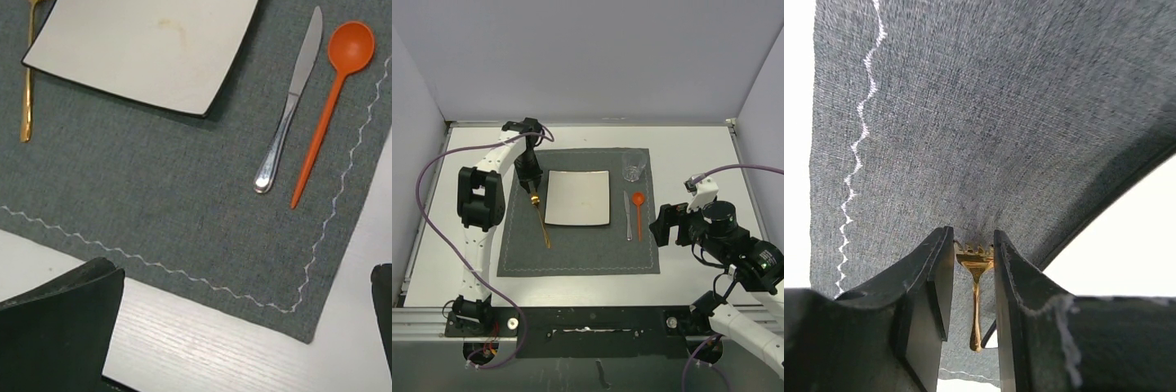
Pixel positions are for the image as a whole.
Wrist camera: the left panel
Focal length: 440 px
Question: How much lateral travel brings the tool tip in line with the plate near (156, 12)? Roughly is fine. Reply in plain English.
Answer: Lining my fingers up with the plate near (156, 12) takes a sideways move of 10 centimeters to the left.

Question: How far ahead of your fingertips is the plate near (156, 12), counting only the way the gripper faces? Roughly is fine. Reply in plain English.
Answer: The forward offset of the plate near (156, 12) from the gripper's fingertips along the approach axis is 35 centimeters.

